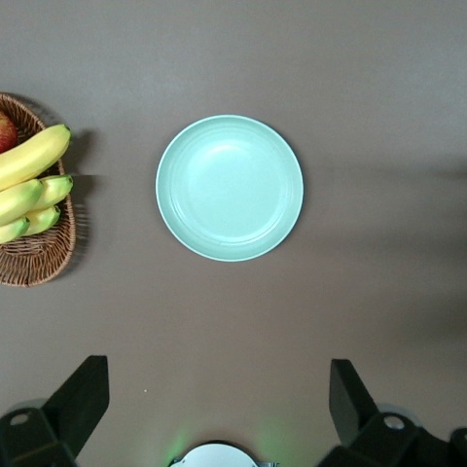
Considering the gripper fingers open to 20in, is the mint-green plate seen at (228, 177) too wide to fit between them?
no

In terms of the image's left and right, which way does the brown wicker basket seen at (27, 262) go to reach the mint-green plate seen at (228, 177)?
right

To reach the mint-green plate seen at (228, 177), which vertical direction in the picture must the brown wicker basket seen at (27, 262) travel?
up

